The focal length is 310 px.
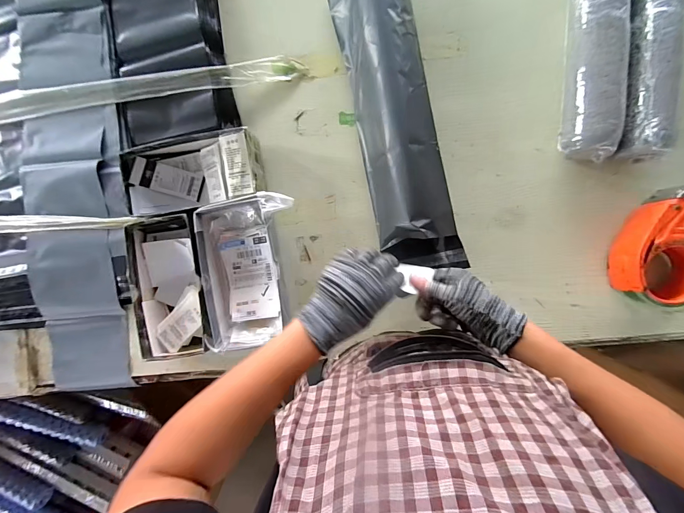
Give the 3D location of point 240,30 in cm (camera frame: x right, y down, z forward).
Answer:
(-16.6, -36.9, 51.2)

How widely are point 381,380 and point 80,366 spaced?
58.7cm

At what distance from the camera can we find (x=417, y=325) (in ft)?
1.640

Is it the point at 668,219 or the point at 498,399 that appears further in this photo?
the point at 668,219

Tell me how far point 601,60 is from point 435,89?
0.677 ft

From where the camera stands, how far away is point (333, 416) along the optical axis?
27.4 cm

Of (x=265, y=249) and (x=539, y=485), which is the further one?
(x=265, y=249)

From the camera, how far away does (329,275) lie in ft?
1.162

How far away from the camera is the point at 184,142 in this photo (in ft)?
1.583

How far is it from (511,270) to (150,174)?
1.922 ft

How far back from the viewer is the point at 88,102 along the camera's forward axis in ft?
1.658

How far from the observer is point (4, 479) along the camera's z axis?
93.2 centimetres

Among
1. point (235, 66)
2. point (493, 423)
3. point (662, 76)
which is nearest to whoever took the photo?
point (493, 423)

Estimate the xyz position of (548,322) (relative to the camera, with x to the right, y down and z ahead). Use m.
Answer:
(0.308, 0.098, 0.469)

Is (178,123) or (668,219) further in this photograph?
(178,123)

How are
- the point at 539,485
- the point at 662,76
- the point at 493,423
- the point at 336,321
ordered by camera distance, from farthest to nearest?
the point at 662,76 > the point at 336,321 > the point at 493,423 > the point at 539,485

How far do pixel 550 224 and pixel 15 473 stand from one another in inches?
60.27

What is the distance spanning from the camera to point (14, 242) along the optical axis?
1.749 ft

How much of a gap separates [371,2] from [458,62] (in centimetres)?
15.6

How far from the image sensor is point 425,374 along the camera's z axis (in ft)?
0.949

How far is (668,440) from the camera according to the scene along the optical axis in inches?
10.56

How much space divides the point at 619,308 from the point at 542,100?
1.063 ft

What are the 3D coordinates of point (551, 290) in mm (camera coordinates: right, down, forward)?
(317, 51, 476)
